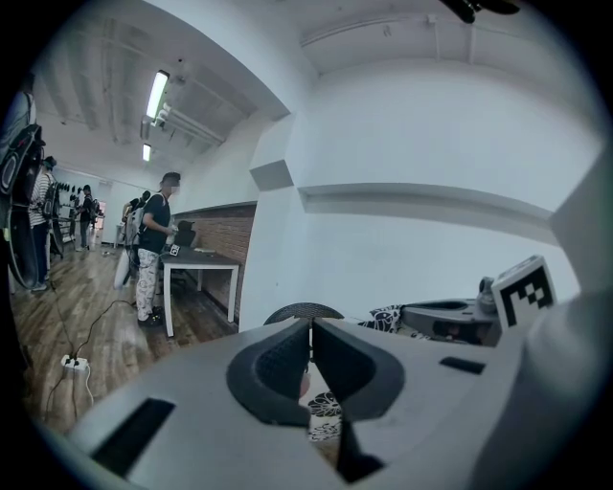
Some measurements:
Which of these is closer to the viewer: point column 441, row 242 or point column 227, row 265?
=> point column 441, row 242
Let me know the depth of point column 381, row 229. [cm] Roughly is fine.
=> 85
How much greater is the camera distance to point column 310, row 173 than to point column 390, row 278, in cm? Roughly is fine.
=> 19
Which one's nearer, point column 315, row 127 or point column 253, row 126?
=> point column 315, row 127
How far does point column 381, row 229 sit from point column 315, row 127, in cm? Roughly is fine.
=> 99
